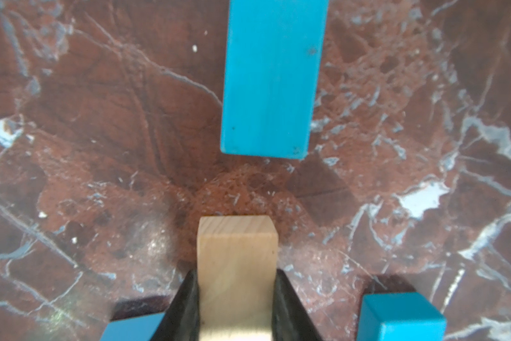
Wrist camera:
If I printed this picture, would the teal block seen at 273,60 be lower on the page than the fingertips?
no
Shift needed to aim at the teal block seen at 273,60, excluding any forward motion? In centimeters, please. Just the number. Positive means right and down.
[1.1, -8.2]
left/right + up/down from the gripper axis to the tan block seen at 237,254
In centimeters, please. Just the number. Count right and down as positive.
[0.0, -2.1]
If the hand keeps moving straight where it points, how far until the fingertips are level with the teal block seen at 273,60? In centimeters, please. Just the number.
0.9
